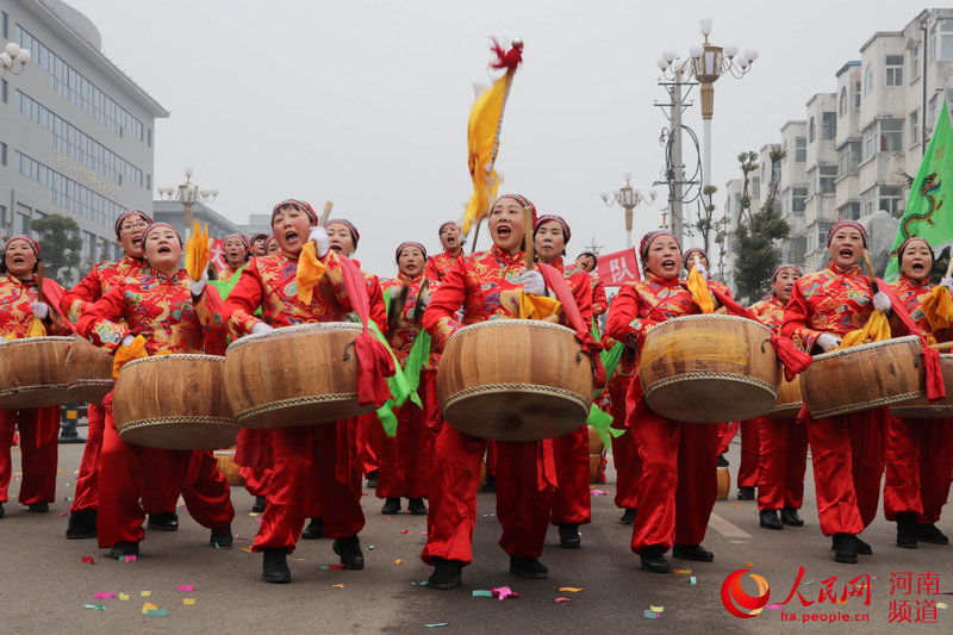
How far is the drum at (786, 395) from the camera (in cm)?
782.4
